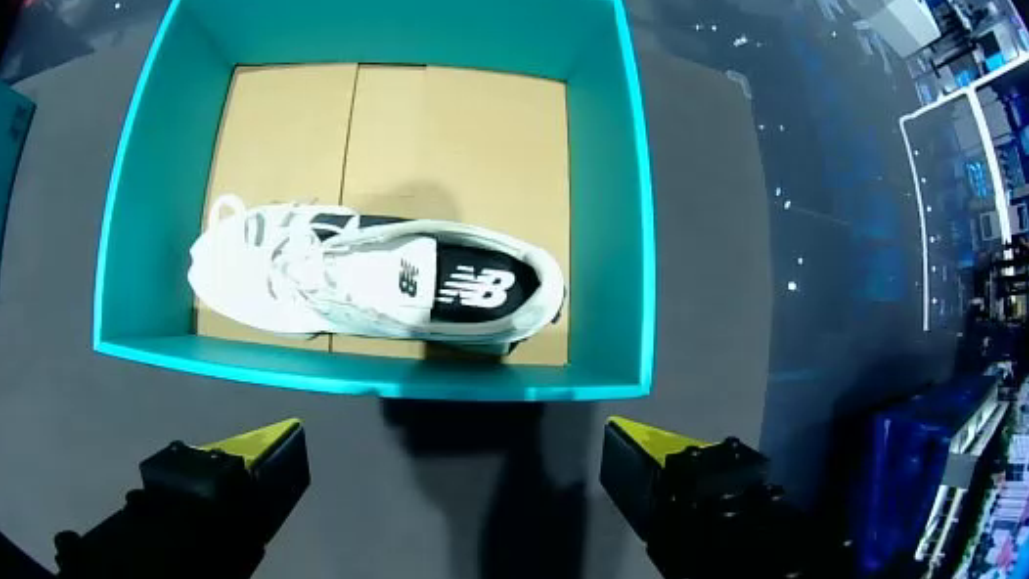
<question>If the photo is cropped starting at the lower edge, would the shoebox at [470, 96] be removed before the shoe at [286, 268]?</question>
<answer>no</answer>
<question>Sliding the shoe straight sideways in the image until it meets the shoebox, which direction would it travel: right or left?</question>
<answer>right</answer>
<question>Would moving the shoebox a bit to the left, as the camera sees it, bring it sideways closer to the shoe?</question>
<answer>yes</answer>
